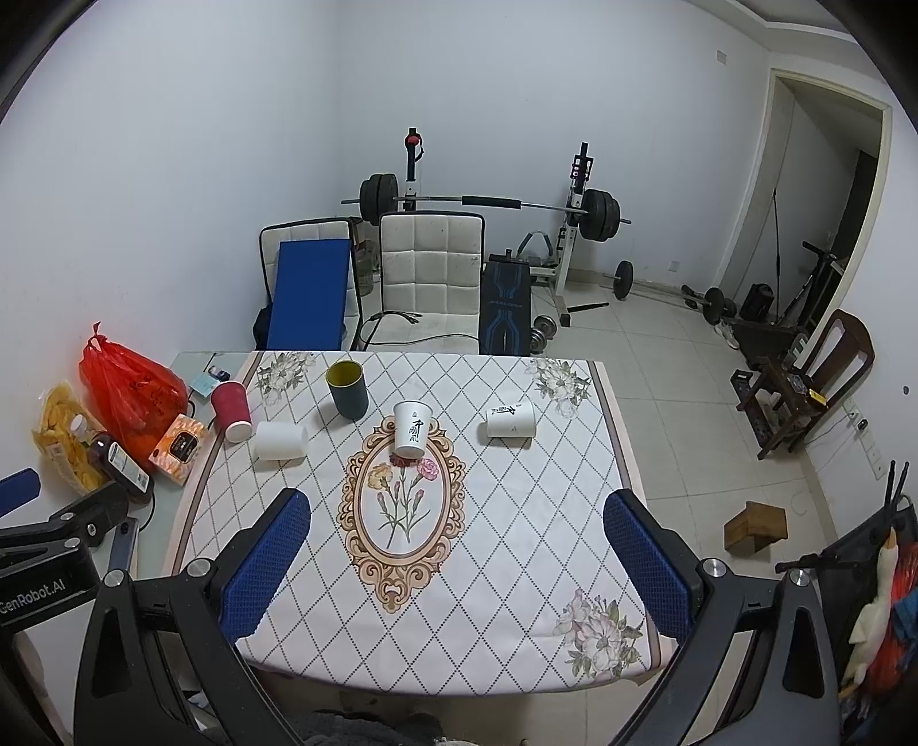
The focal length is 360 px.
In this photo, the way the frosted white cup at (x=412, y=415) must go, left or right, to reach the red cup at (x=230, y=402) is left.
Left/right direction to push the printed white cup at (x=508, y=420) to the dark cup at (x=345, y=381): left.
